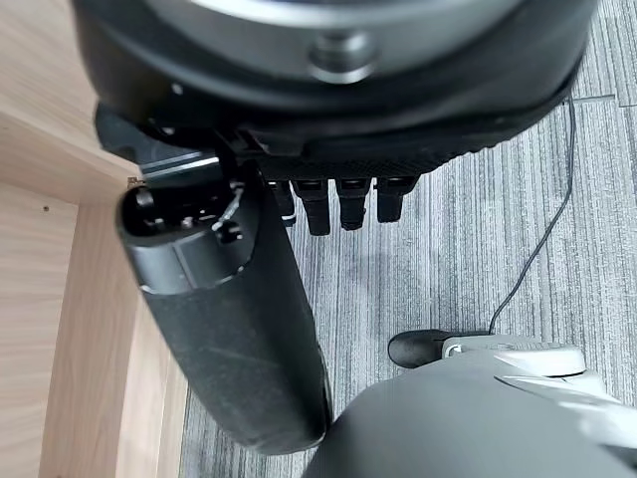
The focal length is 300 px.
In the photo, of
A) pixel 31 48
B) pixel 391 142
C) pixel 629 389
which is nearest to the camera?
pixel 391 142

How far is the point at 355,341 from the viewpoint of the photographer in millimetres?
555

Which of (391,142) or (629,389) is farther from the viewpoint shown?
(629,389)

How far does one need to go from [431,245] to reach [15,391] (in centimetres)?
75.5

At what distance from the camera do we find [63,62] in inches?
9.62

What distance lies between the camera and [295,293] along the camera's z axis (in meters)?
0.076

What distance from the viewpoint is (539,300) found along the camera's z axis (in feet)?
1.698

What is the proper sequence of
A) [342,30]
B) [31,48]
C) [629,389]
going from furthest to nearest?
[629,389] → [31,48] → [342,30]

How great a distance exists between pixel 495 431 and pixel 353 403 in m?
0.046

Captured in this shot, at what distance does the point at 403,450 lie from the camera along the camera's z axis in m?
0.076

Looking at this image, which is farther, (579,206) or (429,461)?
(579,206)

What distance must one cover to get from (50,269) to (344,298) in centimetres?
53.0

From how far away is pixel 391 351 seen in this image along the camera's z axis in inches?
21.18

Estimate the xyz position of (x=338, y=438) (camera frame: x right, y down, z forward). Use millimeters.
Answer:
(6, 57, 90)

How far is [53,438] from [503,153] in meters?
0.949

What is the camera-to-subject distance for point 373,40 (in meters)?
0.044

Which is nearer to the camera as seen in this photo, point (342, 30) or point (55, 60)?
point (342, 30)

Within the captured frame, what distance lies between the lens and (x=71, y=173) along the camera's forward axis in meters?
0.409

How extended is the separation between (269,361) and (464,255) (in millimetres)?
560

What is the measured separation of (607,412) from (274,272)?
106 millimetres

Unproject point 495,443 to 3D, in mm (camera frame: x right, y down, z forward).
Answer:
(43, 47, 73)

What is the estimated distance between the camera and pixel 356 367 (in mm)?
548

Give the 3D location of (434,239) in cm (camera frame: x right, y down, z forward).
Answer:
(22.0, -1.9, 56.7)
